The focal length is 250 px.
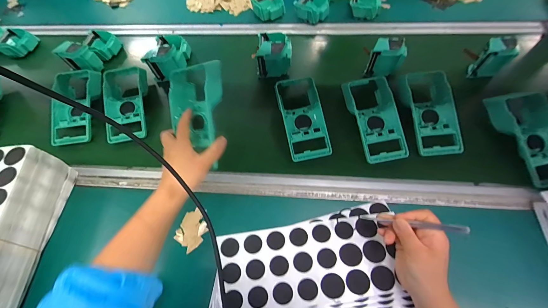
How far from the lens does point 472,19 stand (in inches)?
24.99

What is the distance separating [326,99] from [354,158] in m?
0.163

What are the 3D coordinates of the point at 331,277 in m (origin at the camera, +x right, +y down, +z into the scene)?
(0.087, 0.186, 0.370)

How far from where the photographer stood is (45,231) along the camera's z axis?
0.436 metres

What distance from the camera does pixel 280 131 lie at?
51.8 centimetres

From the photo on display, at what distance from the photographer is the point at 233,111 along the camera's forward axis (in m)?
0.554

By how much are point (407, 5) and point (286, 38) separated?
365 mm

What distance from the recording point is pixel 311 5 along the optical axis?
0.661 m

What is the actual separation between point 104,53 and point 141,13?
1.419 ft

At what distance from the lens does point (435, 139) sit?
1.576ft

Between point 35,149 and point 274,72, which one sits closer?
point 35,149

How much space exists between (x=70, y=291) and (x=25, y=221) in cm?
24.5

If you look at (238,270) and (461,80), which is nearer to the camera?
(238,270)

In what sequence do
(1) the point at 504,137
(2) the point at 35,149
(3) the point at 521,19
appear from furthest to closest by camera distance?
(3) the point at 521,19
(1) the point at 504,137
(2) the point at 35,149

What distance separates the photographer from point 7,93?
623 millimetres

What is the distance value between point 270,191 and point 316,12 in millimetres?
490

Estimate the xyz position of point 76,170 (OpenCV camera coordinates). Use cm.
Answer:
(-40.2, 3.3, 50.3)

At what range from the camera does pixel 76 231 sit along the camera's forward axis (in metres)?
0.453

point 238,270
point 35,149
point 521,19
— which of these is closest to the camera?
point 238,270

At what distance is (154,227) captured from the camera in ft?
1.116

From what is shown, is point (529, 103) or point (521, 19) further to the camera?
point (521, 19)

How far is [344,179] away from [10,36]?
98.5 centimetres

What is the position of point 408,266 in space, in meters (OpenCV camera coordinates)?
(0.179, 0.151, 0.330)
